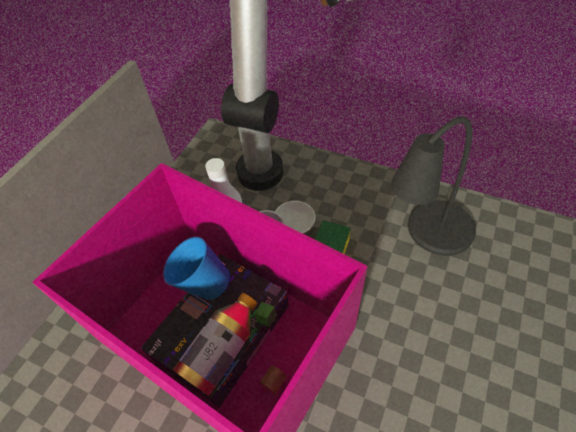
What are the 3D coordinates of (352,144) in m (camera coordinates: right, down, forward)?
(0.292, -0.324, 1.924)

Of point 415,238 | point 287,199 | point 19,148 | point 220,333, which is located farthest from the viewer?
point 19,148

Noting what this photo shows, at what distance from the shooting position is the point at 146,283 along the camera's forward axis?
0.803 m

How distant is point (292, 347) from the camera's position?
731 millimetres

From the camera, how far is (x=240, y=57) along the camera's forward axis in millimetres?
735

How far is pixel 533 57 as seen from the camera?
2.241 metres

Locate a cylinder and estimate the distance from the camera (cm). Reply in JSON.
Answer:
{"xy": [273, 380], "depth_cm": 67.0}

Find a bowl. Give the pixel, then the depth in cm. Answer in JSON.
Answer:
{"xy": [297, 215], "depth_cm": 89.8}

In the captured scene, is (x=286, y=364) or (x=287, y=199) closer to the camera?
(x=286, y=364)

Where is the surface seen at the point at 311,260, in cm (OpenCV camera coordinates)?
(3.6, 6.7, 63.8)

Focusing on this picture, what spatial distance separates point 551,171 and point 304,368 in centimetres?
170.9

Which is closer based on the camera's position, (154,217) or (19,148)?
(154,217)

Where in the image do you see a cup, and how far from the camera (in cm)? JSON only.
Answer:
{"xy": [205, 276], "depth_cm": 66.4}

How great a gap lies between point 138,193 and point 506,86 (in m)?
2.040

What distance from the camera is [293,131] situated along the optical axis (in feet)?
6.540

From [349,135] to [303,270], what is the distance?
1.385 metres

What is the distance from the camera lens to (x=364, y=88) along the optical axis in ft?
7.076

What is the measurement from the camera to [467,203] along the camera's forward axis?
89.8cm

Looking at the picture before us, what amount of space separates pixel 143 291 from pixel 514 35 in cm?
247.4

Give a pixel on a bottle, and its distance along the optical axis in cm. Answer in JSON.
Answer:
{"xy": [217, 345], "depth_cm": 60.9}

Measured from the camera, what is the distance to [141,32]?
2584mm
